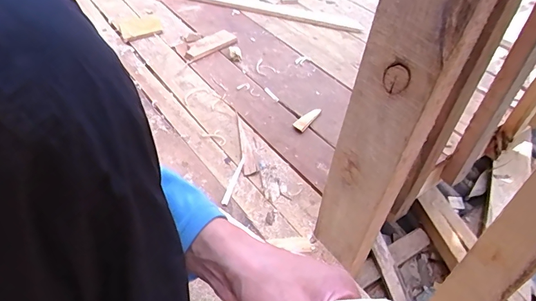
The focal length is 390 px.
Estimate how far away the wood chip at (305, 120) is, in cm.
88.6
